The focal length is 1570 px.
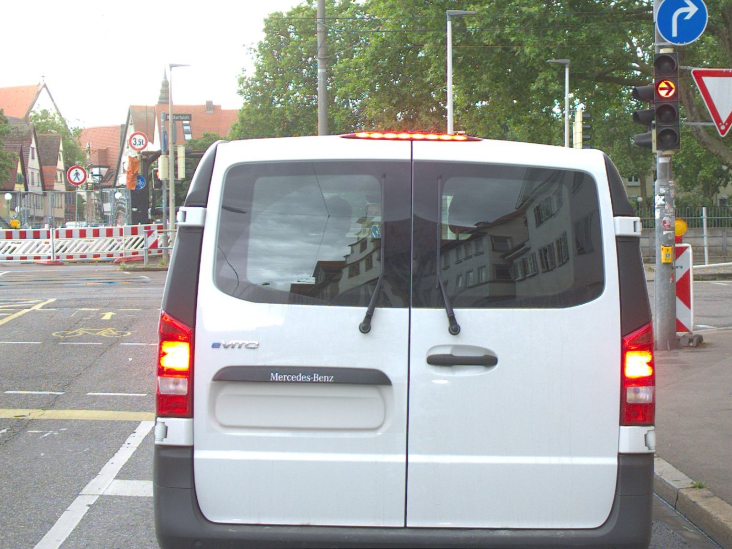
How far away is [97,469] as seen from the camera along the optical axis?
9.83m

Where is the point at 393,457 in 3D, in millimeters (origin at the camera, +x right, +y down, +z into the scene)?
(97, 632, 5455)

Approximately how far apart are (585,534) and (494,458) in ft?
1.39

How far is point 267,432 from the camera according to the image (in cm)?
546

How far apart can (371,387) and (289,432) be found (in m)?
0.32

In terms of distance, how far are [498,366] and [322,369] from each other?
612mm

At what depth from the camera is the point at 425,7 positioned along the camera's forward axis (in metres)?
45.2

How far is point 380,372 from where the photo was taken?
546 cm

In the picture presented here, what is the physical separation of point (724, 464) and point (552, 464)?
4.54m

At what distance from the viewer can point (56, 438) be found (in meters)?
11.0

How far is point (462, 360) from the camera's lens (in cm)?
543

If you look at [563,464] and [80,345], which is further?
[80,345]

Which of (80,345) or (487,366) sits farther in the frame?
(80,345)

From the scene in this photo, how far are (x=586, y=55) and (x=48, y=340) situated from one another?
27.2 meters

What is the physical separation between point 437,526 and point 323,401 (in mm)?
591

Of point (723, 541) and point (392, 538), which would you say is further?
point (723, 541)

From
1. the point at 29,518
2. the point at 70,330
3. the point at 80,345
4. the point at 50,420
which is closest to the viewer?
the point at 29,518

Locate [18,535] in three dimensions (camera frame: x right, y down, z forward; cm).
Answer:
(-172, 128, 778)

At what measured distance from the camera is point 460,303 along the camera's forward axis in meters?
5.42

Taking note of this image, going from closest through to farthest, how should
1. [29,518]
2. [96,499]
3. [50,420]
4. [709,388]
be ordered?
[29,518], [96,499], [50,420], [709,388]

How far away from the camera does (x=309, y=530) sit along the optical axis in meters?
5.46

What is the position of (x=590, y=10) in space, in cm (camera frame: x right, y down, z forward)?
(604, -707, 4215)

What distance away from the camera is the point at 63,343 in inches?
716
